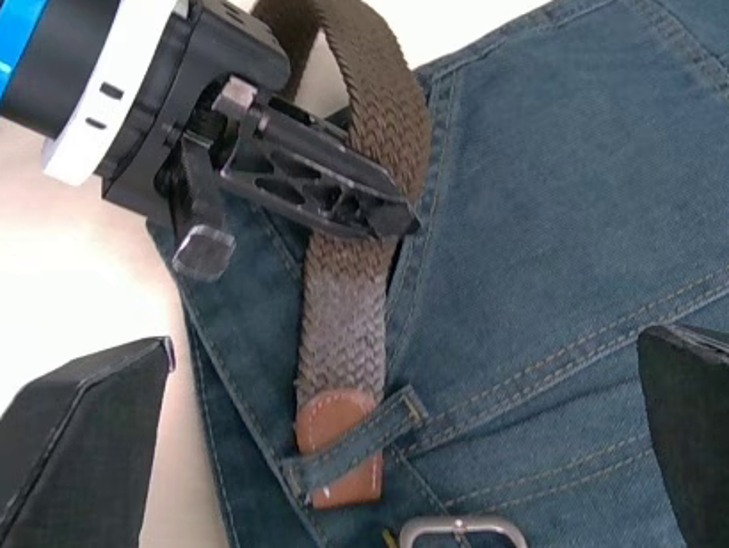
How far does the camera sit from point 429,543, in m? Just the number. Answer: 0.23
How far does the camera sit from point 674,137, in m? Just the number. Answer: 0.30
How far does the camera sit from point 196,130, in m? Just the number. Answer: 0.20
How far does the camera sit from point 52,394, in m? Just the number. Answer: 0.07
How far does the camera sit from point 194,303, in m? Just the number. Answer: 0.28
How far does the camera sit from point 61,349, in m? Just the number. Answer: 0.29
